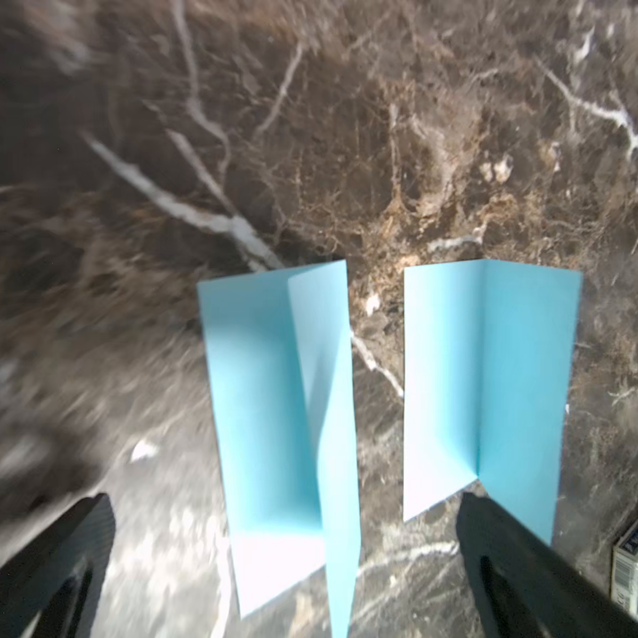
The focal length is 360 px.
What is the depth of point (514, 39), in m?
0.186
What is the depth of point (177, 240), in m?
0.111
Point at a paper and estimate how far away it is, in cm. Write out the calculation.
Location: (276, 316)
Opposite edges: (270, 271), (309, 574)
Size in the image = √((309 − 270)² + (574 − 271)²) = 305 px
Actual size ≈ 12.0 cm
Distance from the camera = focal length × actual size / size in the image = 360 × 12.0 / 305 = 14.2 cm
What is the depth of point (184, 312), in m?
0.114
